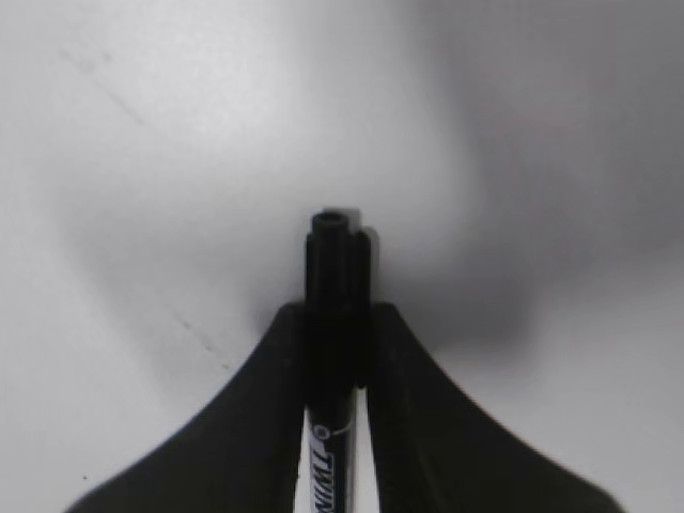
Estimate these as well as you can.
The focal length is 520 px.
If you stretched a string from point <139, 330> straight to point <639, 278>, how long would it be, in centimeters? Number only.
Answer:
10.8
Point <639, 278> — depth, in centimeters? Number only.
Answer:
11.3
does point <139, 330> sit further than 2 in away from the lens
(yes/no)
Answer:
yes
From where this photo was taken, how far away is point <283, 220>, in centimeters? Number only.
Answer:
10.6
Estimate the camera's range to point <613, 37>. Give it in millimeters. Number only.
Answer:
93
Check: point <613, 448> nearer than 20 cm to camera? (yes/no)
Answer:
yes
